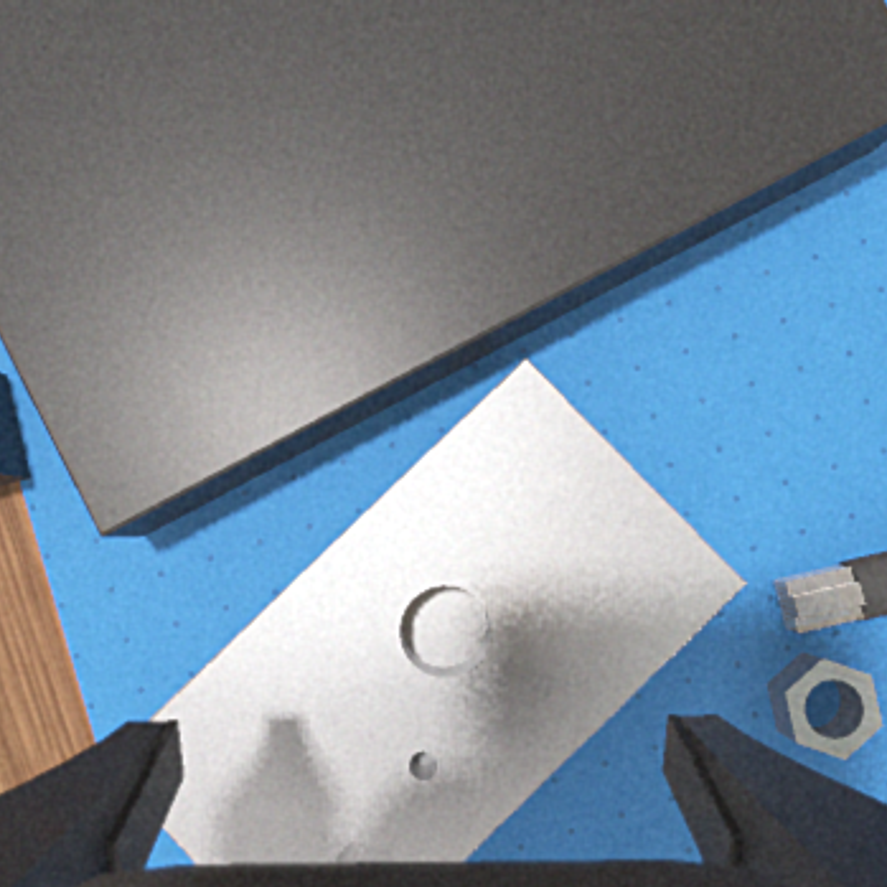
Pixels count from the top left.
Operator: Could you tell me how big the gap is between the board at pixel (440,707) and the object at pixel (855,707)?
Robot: Around 25 millimeters.
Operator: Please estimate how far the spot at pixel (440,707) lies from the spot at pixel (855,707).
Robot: Around 93 millimeters.
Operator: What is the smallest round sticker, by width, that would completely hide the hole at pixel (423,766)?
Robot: Around 6 millimeters.
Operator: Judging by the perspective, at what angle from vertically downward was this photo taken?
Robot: Around 6°.
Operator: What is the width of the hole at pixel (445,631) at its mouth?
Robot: Around 19 millimeters.
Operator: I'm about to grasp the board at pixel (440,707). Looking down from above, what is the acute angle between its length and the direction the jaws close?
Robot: Around 43°.
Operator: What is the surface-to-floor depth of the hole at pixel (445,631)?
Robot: Around 14 millimeters.
